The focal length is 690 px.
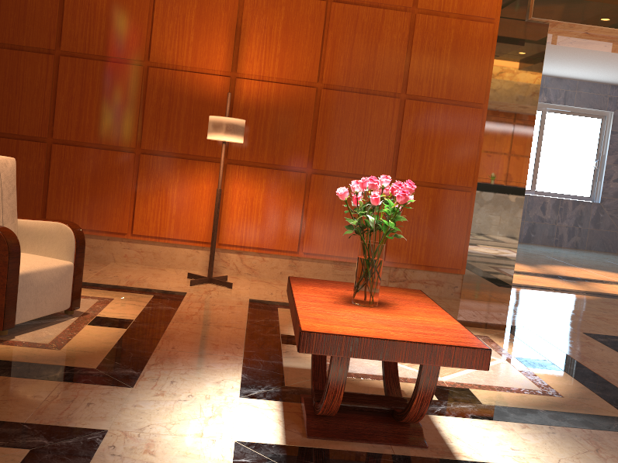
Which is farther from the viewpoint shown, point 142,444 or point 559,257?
point 559,257

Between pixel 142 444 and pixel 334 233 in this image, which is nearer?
pixel 142 444

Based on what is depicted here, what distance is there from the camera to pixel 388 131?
648 centimetres

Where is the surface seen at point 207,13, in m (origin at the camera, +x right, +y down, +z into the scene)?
(-0.93, -2.00, 6.26)

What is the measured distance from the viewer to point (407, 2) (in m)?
6.37

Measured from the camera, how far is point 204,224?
6465 mm

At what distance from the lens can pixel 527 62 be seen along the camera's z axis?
6538mm

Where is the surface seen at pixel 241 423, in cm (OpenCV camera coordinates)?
(-29, 83, 298)

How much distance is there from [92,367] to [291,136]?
3.48 m

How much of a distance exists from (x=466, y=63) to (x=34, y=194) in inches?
165

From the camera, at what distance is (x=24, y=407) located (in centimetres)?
288

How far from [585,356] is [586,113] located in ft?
35.1

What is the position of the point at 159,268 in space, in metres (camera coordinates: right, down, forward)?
(-1.40, 0.35, 6.45)

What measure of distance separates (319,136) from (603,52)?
6880mm

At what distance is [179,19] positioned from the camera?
625cm

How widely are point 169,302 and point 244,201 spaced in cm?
165

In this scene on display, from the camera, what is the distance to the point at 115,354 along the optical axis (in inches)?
147

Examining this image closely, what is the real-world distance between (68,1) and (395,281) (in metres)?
3.99

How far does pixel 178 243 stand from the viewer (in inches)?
255

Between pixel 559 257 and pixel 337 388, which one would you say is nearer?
pixel 337 388

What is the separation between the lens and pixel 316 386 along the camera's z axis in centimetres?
327

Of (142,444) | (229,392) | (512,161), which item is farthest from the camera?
(512,161)

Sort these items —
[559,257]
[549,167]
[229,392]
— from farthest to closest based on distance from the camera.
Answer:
[549,167] → [559,257] → [229,392]
